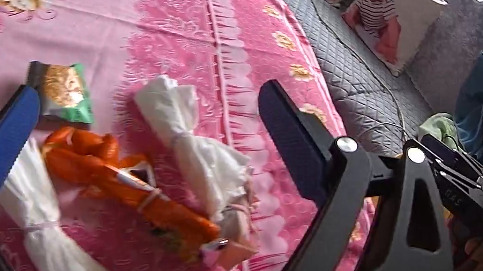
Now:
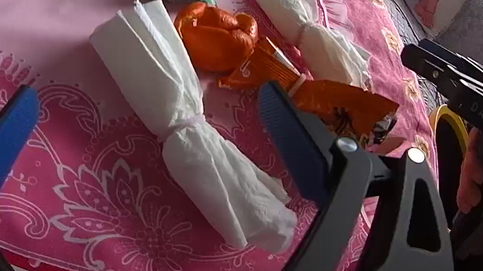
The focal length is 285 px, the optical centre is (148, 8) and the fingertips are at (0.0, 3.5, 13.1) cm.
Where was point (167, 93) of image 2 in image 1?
[18, 206]
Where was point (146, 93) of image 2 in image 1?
[8, 203]
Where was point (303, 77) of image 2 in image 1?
[155, 193]
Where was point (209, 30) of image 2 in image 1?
[67, 154]
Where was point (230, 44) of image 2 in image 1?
[83, 167]
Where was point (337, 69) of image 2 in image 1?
[200, 181]
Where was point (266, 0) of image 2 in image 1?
[147, 110]
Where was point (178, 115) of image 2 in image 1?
[30, 221]
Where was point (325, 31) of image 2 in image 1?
[195, 142]
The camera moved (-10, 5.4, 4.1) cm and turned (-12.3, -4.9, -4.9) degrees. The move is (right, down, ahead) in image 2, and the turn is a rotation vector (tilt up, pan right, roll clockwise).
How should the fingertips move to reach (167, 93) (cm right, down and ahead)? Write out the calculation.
In image 1: (18, 206)
Lens distortion: too large to triangulate
Depth ≈ 14.9 cm
Right of the camera ≈ 1.0 cm
Down from the camera ≈ 4.6 cm
Offset = (right, down, depth) - fingertips = (1.0, 4.6, 14.9) - (0.0, 3.5, 13.1) = (1.0, 1.1, 1.8) cm
Between the fingers? maybe
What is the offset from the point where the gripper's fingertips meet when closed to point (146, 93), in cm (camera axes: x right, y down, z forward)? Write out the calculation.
In image 1: (8, 203)
Lens distortion: too large to triangulate
Depth ≈ 15.2 cm
Right of the camera ≈ -0.1 cm
Down from the camera ≈ 4.7 cm
Offset = (right, down, depth) - fingertips = (-0.1, 4.7, 15.2) - (0.0, 3.5, 13.1) = (-0.1, 1.2, 2.1) cm
Between the fingers? no
